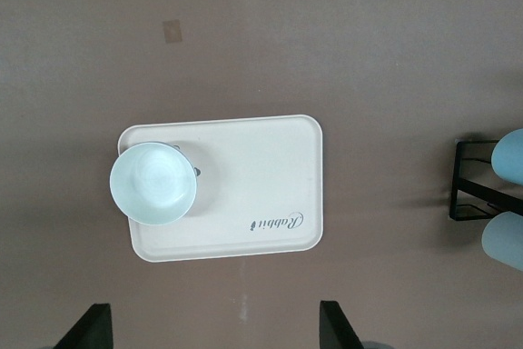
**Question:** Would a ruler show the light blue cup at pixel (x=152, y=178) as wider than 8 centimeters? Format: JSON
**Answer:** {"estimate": true}

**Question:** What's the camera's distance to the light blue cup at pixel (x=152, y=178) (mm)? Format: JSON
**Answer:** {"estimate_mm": 523}

